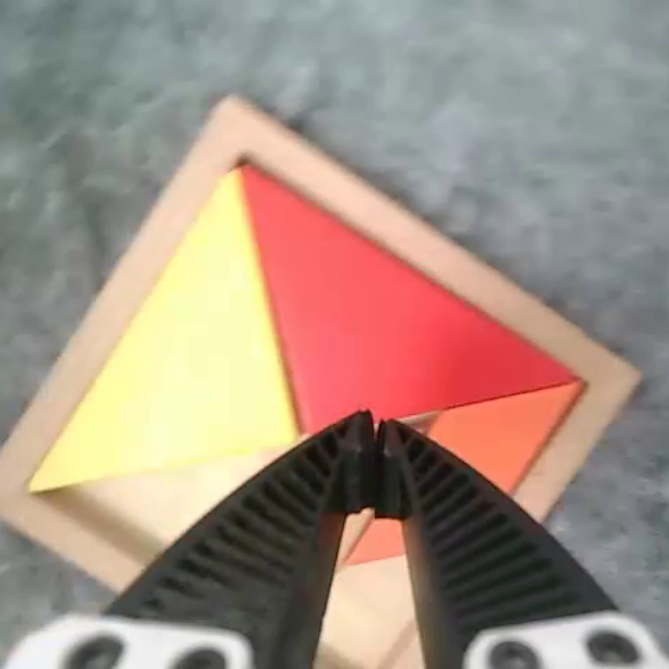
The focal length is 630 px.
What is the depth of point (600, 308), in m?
0.17
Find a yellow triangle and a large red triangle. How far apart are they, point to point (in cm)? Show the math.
Yellow triangle: pixel (190, 389), depth ~ 15.8 cm
Large red triangle: pixel (375, 337), depth ~ 15.6 cm
Difference across the image ~ 4.8 cm
Depth difference = 15.8 - 15.6 = 0.2 cm
Total distance = sqrt(difference across the image**2 + depth difference**2) = sqrt(4.8**2 + 0.2**2) = 4.8 cm
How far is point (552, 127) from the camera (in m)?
0.16
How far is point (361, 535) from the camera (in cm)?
16.3
